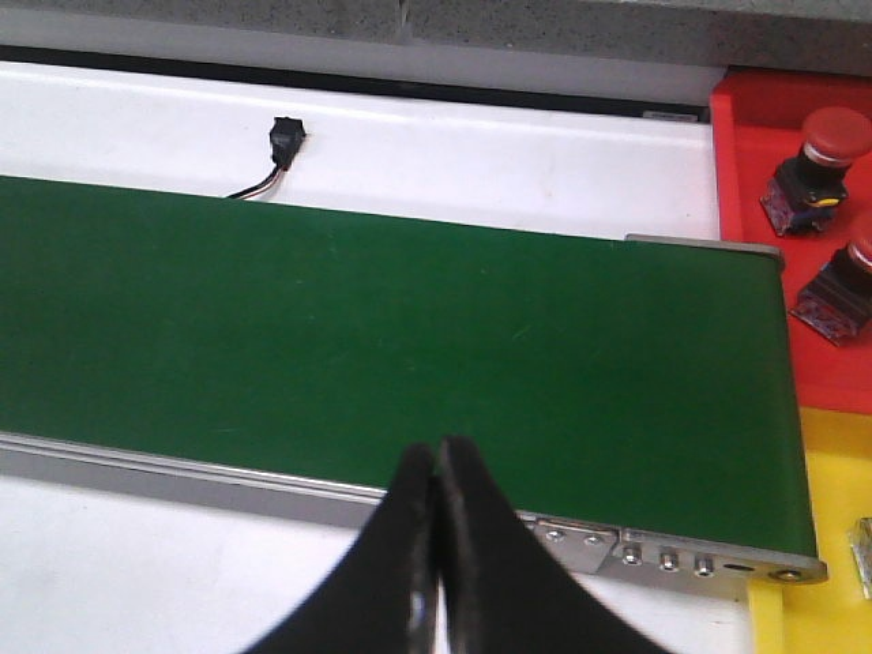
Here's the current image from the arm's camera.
Operator: Looking at this photo's reflection in a mirror, which side of the picture is the red button at (x=837, y=132) on, left or right?
Robot: Left
Operator: Does the left side of the frame lie nearer to the red tray at (x=760, y=108) than the right side does?
Robot: No
Operator: Should someone who says the red button at (x=837, y=132) appears left of the gripper in the wrist camera view be corrected?
Robot: Yes
